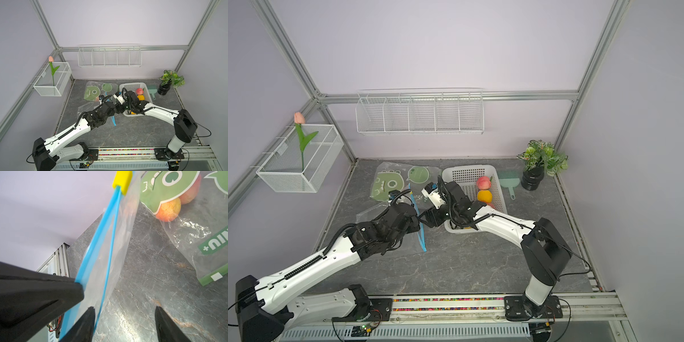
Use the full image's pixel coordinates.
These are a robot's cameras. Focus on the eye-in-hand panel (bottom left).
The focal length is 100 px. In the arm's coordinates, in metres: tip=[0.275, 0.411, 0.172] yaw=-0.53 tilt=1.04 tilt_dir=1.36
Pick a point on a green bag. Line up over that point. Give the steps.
Green bag: at (219, 235)
Going straight down, the gripper lands at: (158, 314)
Error right in the image ≈ 0.154 m
Error up in the image ≈ 0.144 m
Image right, in the arm's axes = (cos(yaw), sin(yaw)) = (cos(-0.53), sin(-0.53)) = (0.863, -0.506)
Image up, in the arm's axes = (-sin(yaw), cos(yaw)) = (0.506, 0.863)
Move = error right × image right + error up × image up = 0.154 × (0.863, -0.506) + 0.144 × (0.506, 0.863) = (0.206, 0.046) m
New position = tip + move = (0.275, 0.411) + (0.206, 0.046) = (0.481, 0.457) m
Distance to move = √(0.206² + 0.046²) = 0.211 m
Lined up before the move (within 0.02 m)? 0.211 ≥ 0.02, so no
